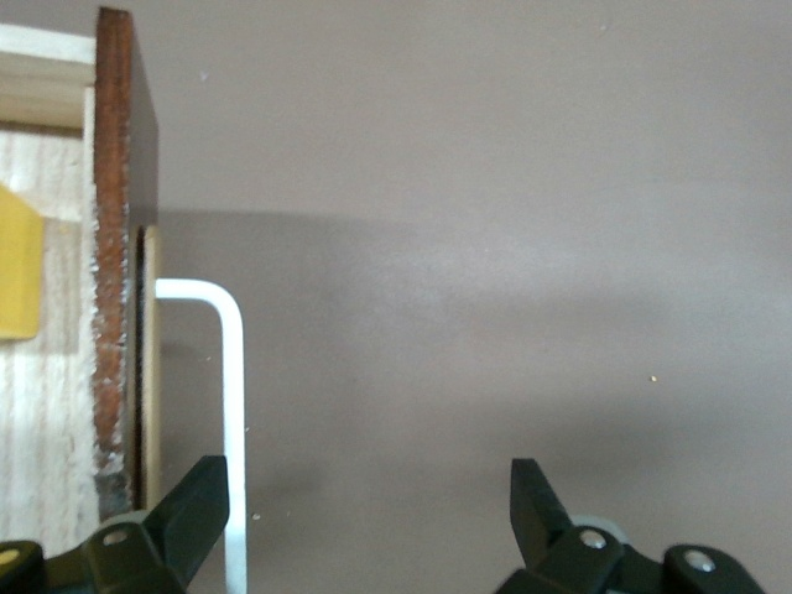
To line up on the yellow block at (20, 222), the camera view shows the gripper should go up.
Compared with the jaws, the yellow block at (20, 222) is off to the left.
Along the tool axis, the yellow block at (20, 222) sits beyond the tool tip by 31 millimeters.
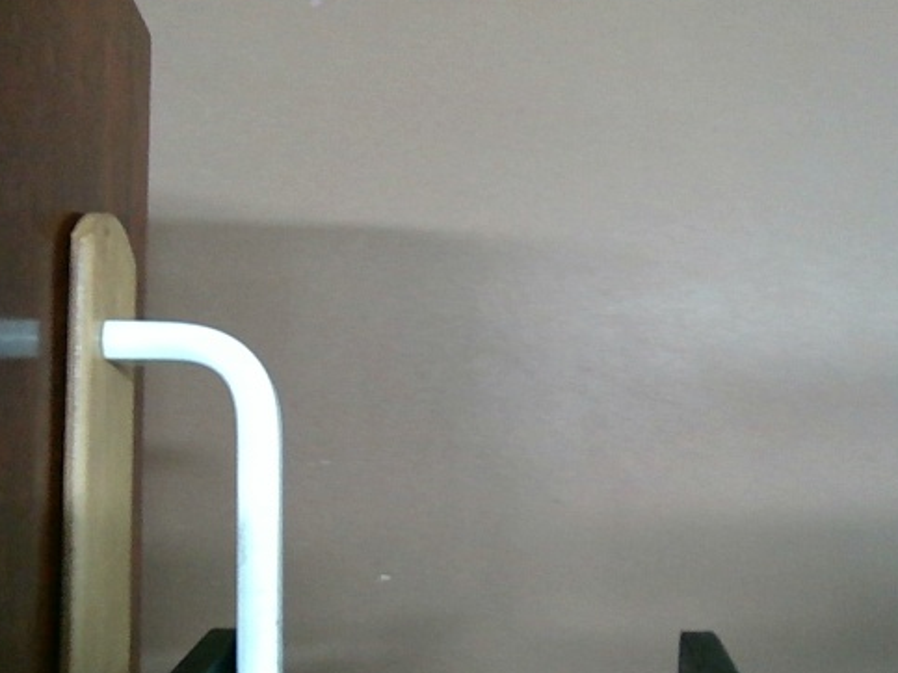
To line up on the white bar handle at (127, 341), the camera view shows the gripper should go up.
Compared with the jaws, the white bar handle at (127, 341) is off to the left.
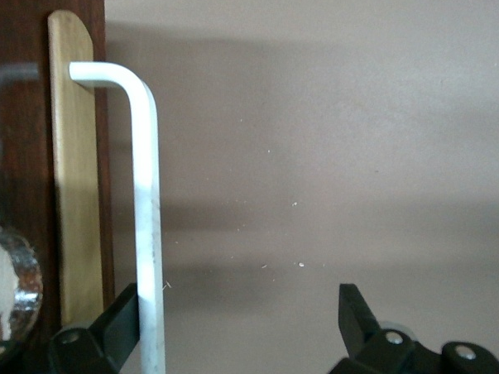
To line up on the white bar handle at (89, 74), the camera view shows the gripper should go up.
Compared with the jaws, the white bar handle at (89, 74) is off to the left.
